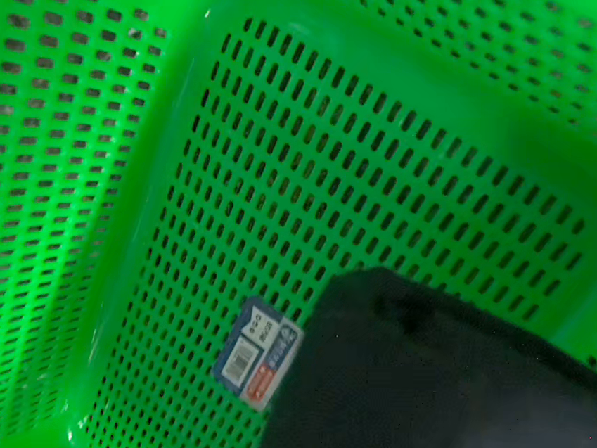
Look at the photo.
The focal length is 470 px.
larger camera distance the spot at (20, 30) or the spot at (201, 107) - the spot at (201, 107)
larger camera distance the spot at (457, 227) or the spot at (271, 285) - the spot at (271, 285)
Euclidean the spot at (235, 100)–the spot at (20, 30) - 9 centimetres
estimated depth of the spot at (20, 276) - 22 centimetres
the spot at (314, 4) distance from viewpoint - 21 centimetres
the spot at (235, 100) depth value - 23 centimetres
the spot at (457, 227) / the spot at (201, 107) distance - 13 centimetres
